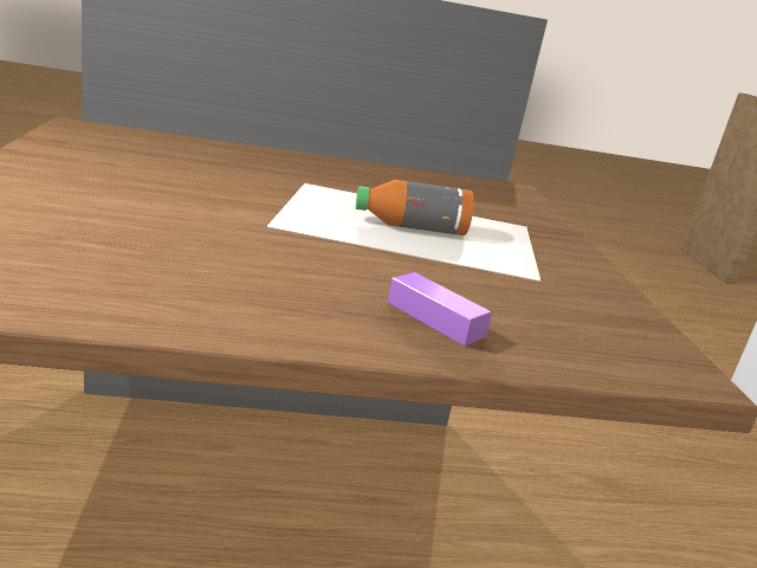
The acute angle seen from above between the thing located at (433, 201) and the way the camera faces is 82 deg.
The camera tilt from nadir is 67 deg.
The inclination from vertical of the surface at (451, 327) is 0 deg.
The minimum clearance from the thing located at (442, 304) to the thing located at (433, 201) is 19 cm.
